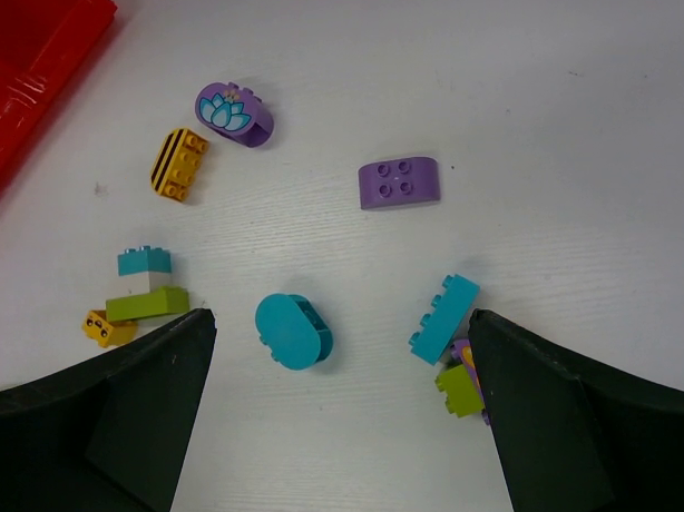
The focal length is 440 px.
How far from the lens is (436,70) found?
1.158ft

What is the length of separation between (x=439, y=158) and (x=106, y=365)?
0.298 meters

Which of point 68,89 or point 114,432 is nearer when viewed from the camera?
point 114,432

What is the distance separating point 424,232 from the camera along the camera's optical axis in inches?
13.43

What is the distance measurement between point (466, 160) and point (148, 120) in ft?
0.999

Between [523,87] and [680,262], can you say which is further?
[523,87]

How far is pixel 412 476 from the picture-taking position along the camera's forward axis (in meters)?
0.324

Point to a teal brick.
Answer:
(443,317)

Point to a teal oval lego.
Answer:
[293, 330]

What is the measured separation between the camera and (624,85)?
1.027 ft

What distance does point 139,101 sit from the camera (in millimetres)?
432

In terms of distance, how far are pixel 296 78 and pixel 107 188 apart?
0.714 feet

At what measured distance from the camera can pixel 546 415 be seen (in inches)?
3.64

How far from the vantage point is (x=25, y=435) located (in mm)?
63

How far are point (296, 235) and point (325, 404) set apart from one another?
0.458ft

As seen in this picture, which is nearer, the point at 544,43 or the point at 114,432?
the point at 114,432

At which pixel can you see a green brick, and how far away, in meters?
[460, 389], 0.294 meters

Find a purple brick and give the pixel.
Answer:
[399, 181]

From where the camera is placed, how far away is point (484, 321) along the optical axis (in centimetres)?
13.4

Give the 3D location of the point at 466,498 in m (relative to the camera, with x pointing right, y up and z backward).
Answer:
(0.089, -0.174, -0.313)

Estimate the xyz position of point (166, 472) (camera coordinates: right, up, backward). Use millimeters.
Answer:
(-45, -55, -111)
